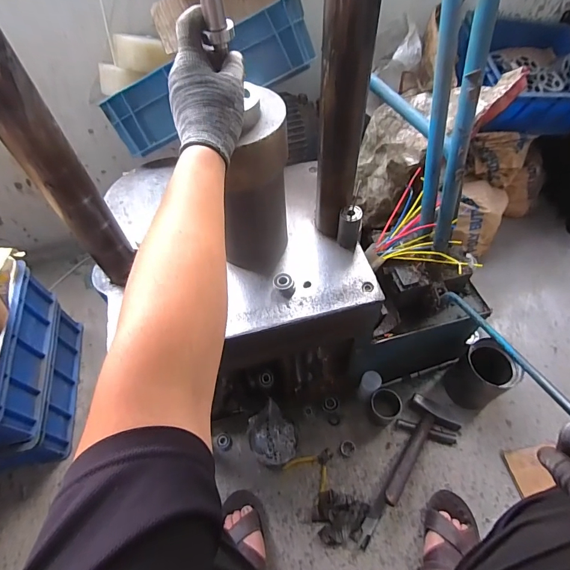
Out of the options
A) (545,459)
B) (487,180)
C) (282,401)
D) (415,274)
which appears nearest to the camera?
(545,459)

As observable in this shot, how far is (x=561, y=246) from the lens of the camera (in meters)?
1.214

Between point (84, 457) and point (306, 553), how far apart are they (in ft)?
2.445

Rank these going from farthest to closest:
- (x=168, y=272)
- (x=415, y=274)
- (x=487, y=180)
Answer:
(x=487, y=180)
(x=415, y=274)
(x=168, y=272)

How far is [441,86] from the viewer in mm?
541

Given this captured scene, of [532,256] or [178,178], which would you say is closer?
[178,178]

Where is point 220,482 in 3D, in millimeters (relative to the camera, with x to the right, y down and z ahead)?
(-151, 462, 853)

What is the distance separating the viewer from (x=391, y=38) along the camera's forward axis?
1021 millimetres

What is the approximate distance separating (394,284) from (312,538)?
1.892 ft

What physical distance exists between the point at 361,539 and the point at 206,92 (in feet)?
2.902

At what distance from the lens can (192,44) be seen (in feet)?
1.275

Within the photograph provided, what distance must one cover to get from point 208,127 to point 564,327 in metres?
1.147

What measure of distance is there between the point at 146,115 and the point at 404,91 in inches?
24.28

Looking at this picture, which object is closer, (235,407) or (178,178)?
(178,178)

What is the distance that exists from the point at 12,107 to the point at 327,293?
0.480m

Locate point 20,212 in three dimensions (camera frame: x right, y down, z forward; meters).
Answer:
(-0.840, -0.230, 1.159)

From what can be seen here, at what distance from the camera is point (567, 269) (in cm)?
116.5

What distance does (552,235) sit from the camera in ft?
4.036

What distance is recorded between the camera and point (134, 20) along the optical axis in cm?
84.1

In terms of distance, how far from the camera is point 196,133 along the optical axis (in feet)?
1.282

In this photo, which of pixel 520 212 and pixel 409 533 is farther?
pixel 520 212

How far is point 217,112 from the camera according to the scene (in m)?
0.389

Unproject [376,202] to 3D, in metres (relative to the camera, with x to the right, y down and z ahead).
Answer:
(0.203, -0.183, 0.809)
